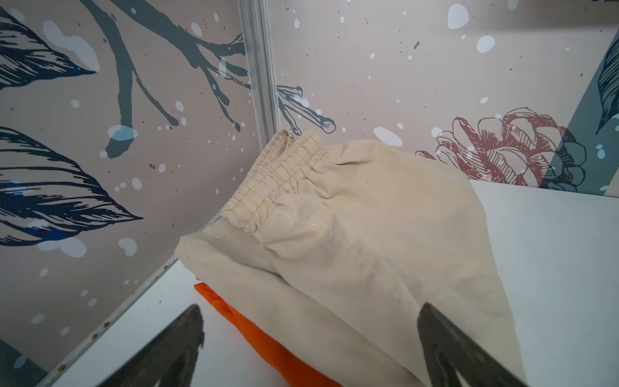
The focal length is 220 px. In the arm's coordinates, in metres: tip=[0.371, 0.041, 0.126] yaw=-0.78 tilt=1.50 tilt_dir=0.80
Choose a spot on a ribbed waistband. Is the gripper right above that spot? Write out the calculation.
Ribbed waistband: pixel (282, 171)
Going straight down, the gripper lands: below the image
Offset right in the image ≈ -0.029 m
Offset up in the image ≈ 0.183 m
Image right, in the arm's axes = (cos(yaw), sin(yaw)) = (cos(-0.78), sin(-0.78)) = (0.711, -0.703)
Image up, in the arm's axes = (-sin(yaw), cos(yaw)) = (0.703, 0.711)
Move = offset right × image right + offset up × image up = -0.029 × (0.711, -0.703) + 0.183 × (0.703, 0.711) = (0.108, 0.150) m
Goal = tip + move = (0.371, 0.041) + (0.108, 0.150) = (0.479, 0.191) m
Length of the move = √(0.108² + 0.150²) = 0.185 m
Lined up (within 0.02 m)? 0.185 ≥ 0.02, so no
